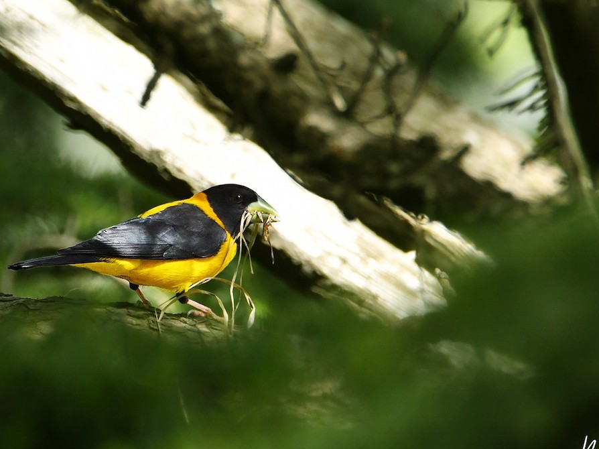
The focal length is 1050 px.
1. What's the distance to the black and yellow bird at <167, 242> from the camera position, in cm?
about 80.3 cm
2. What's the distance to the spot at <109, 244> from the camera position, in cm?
about 78.7 cm
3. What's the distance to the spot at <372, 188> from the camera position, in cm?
about 103.6 cm
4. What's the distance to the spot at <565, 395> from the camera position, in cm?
about 41.4 cm
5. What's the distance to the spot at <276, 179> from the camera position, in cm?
about 96.5 cm
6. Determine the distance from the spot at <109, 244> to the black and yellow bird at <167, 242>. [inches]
about 1.8 in
